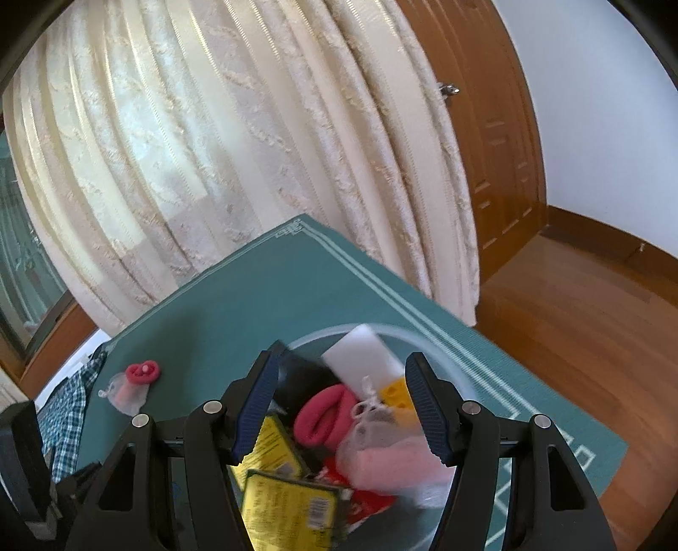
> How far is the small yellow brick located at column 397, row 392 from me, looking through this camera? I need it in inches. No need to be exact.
7
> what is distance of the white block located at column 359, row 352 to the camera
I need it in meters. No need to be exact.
0.21
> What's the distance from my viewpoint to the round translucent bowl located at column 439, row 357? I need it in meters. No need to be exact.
0.20
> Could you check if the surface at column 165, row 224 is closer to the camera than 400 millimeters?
No.
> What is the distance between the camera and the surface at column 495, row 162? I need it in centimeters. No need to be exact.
97
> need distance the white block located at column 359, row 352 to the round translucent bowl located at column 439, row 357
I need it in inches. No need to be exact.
3
